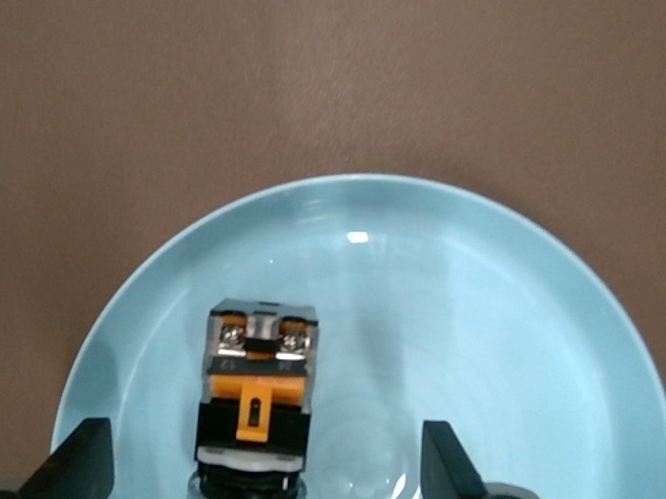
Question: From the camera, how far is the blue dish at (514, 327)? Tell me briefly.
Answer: Roughly 0.171 m.

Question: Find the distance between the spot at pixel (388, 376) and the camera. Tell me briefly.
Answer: About 0.171 m from the camera.

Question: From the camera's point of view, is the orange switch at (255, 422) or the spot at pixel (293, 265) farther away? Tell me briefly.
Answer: The spot at pixel (293, 265) is farther.

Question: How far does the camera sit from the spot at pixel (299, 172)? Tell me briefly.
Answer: About 0.172 m.

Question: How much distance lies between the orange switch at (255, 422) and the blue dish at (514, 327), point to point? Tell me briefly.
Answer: Looks like 0.088 m.

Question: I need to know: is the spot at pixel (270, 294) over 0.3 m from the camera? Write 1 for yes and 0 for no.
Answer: 0

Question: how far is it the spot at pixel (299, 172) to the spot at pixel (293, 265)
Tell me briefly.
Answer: The distance is about 0.030 m.

